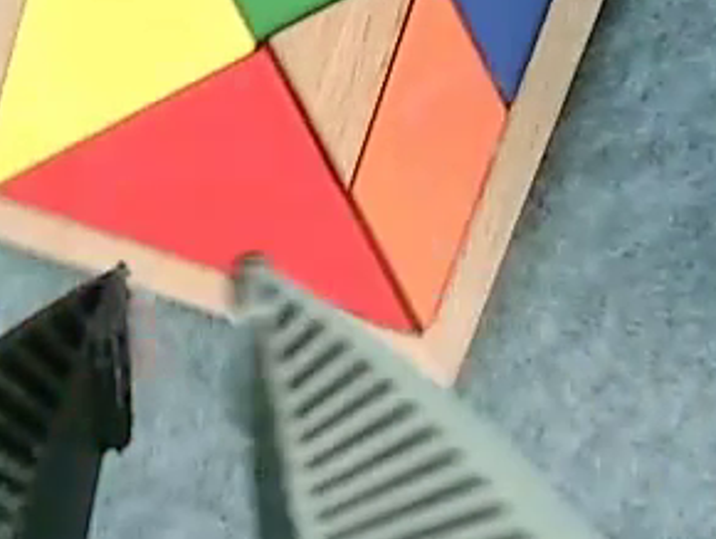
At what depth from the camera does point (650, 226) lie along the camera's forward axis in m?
0.242

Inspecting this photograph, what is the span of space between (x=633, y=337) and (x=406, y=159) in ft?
0.205

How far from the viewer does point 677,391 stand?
0.253 metres

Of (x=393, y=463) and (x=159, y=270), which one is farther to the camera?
(x=159, y=270)

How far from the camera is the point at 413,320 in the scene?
0.792ft

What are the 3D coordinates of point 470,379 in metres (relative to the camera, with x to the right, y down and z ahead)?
(0.024, 0.023, 0.253)

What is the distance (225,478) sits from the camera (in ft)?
0.853

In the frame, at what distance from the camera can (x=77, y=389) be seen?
10.9 cm

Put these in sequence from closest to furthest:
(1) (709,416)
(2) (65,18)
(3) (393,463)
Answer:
(3) (393,463) < (2) (65,18) < (1) (709,416)

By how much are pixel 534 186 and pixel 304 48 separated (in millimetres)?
57

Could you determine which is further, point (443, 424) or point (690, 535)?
point (690, 535)

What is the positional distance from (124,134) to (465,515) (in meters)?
0.155

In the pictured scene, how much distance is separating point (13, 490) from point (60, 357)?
20 millimetres

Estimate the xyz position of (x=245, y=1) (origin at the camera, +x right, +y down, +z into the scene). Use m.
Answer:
(-0.022, -0.054, 0.219)

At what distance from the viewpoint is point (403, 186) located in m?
0.232

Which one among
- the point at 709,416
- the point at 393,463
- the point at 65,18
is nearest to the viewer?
the point at 393,463

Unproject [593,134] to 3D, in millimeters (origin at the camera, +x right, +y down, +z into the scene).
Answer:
(48, -28, 237)

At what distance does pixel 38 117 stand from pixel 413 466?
0.511ft

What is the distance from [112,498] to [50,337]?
0.158 metres

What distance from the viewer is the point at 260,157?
0.753 ft

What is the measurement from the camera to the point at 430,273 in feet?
0.783

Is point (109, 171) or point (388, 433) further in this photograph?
point (109, 171)

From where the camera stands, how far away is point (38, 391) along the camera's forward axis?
0.348 feet
